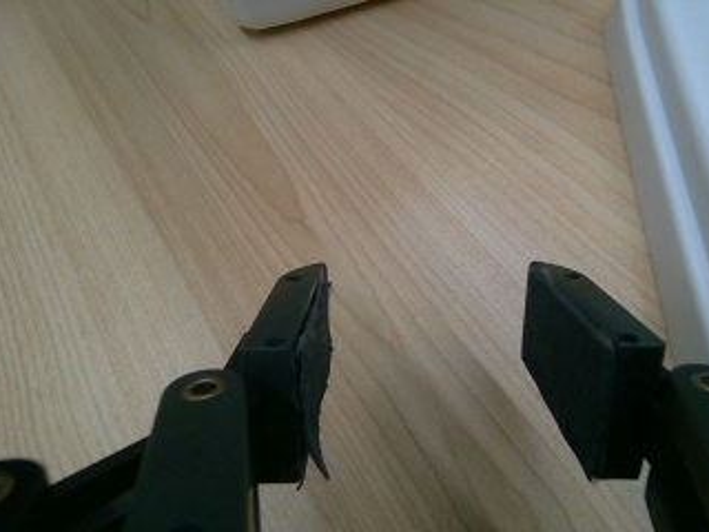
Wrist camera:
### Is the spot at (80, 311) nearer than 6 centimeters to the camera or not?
no

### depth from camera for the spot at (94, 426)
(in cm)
12.8

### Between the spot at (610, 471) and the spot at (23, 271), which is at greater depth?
spot at (23, 271)

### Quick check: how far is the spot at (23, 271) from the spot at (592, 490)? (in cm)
17.3

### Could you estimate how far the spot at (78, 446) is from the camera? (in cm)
12.6

